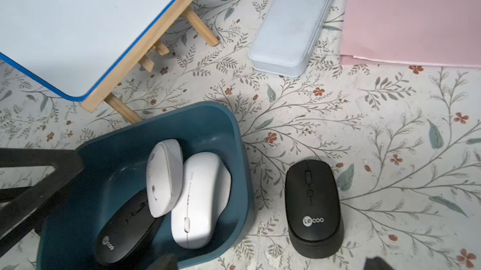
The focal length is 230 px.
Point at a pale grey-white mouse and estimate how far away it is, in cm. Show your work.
Position in the image: (164, 179)
Edge pixels: (164, 140), (164, 214)
Size in the image = 214 - 140 = 74 px
Physical size ≈ 8.6 cm
Depth = focal length · physical size / size in the image = 230 · 8.6 / 74 = 26.7 cm
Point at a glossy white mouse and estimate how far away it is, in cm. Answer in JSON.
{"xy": [199, 200], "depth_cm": 26.7}
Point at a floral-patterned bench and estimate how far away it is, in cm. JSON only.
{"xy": [450, 168], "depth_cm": 24.8}
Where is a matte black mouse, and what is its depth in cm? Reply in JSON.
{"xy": [125, 228], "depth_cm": 27.8}
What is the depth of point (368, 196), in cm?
25.7
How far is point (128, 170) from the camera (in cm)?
34.0
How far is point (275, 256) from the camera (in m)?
0.256
